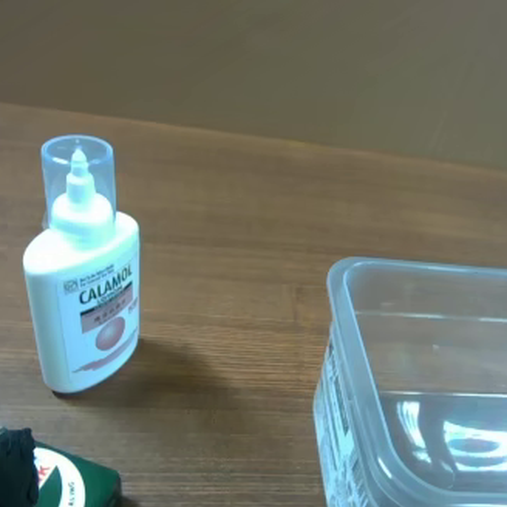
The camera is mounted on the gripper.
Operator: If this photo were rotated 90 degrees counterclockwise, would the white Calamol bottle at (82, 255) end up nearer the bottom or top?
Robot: Bottom
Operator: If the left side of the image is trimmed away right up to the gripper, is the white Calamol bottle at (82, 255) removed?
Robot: Yes
